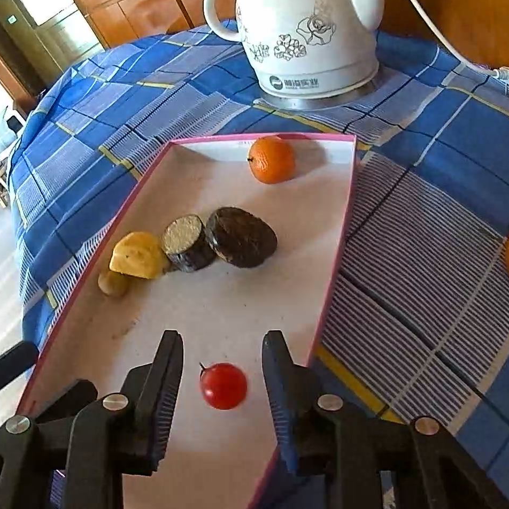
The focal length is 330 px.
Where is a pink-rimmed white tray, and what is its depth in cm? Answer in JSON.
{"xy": [200, 497], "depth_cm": 15.1}
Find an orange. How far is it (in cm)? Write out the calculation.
Pixel: (271, 154)
Opposite edges: (266, 136), (276, 183)
Size in pixels = √((276 - 266)² + (183 - 136)²) = 48 px
Actual size ≈ 3.8 cm
Depth = focal length × actual size / size in pixels = 330 × 3.8 / 48 = 26.1 cm
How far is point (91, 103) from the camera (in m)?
0.615
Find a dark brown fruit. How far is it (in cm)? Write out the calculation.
Pixel: (239, 237)
Opposite edges: (208, 220), (270, 255)
Size in pixels = √((270 - 208)² + (255 - 220)²) = 71 px
Actual size ≈ 4.7 cm
Depth = focal length × actual size / size in pixels = 330 × 4.7 / 71 = 21.8 cm
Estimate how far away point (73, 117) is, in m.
0.610
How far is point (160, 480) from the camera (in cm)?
16.4
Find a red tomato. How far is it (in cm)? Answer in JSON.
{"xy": [221, 384], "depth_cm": 15.9}
